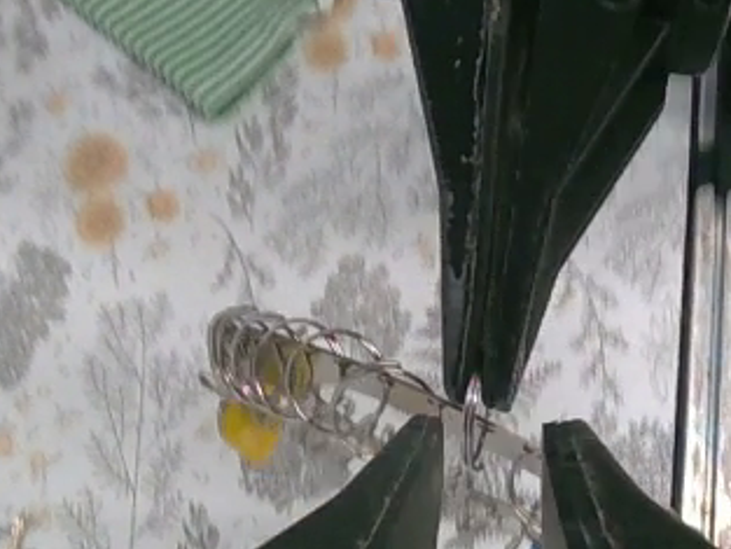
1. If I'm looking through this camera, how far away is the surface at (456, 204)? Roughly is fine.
Approximately 15 cm.
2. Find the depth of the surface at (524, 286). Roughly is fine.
Approximately 15 cm.
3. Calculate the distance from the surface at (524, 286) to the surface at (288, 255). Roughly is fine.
Approximately 41 cm.
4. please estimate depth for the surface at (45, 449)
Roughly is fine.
Approximately 54 cm.
